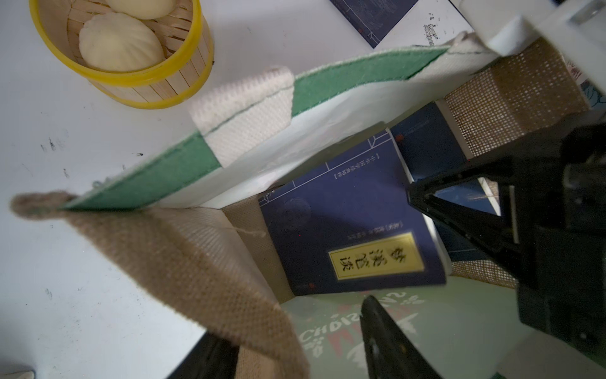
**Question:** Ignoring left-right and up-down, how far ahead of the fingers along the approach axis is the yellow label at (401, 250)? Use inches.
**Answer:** 3.7 inches

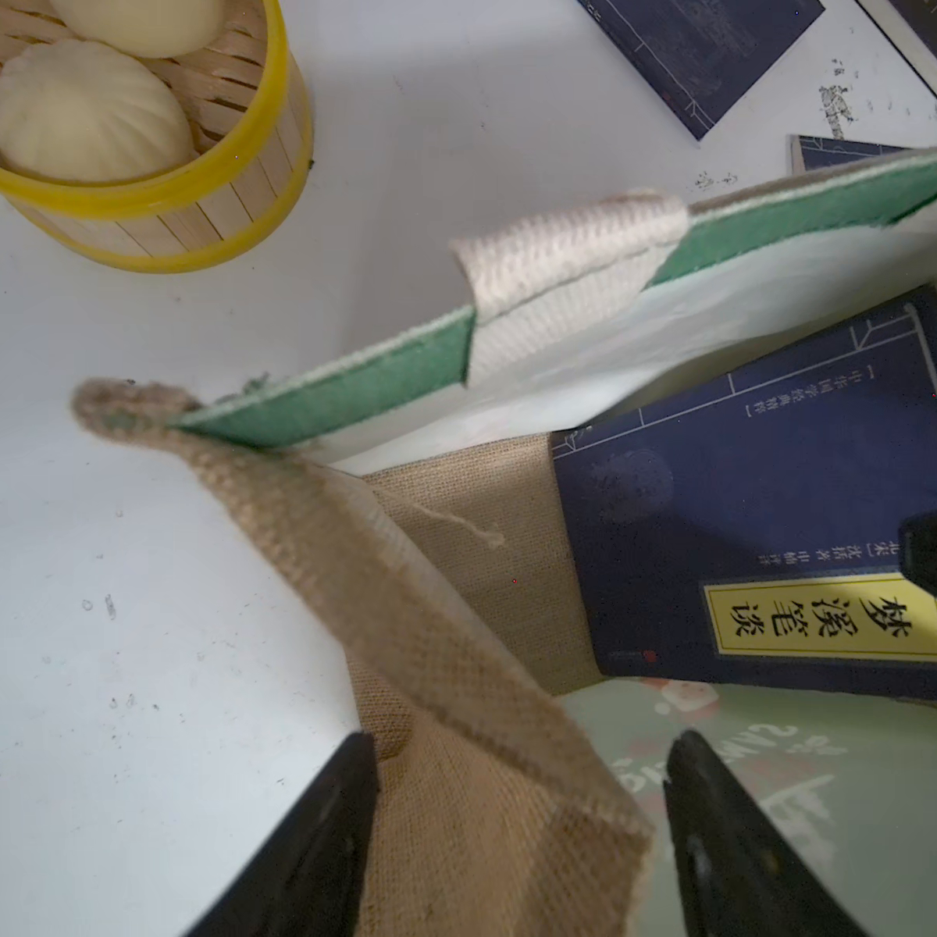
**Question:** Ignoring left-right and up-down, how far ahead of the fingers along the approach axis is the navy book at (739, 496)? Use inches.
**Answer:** 5.4 inches

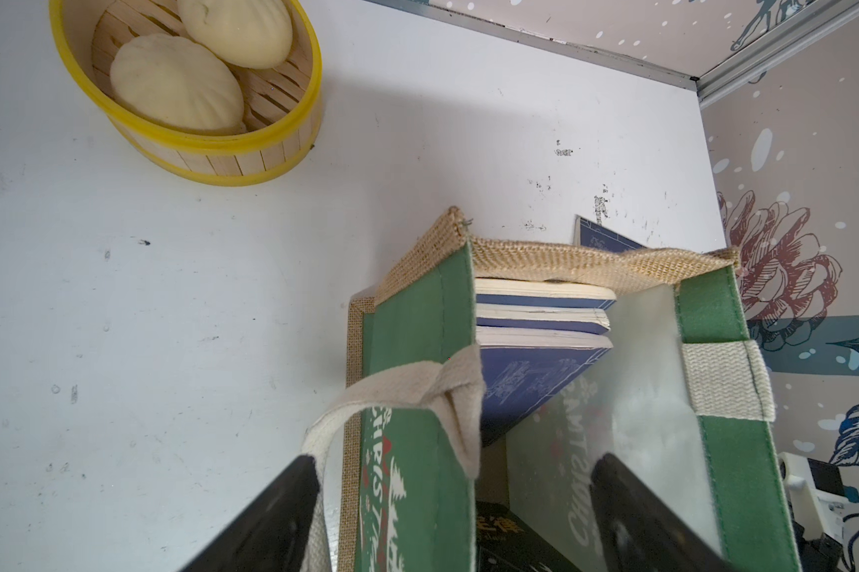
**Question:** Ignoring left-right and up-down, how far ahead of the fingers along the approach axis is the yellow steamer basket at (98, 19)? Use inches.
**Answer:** 9.6 inches

